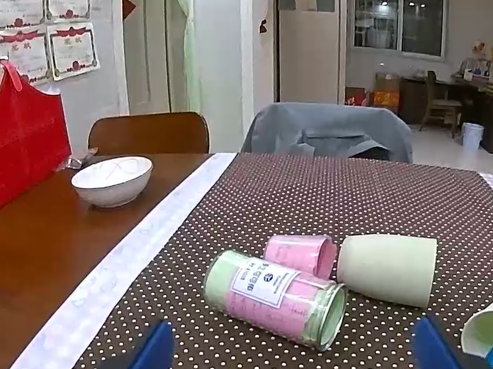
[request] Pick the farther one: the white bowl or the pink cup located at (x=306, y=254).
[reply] white bowl
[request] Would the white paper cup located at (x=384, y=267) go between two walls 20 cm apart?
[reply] yep
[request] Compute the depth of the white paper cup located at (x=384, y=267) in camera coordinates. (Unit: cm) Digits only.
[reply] 37.0
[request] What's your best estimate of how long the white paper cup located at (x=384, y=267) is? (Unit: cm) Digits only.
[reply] 10.5
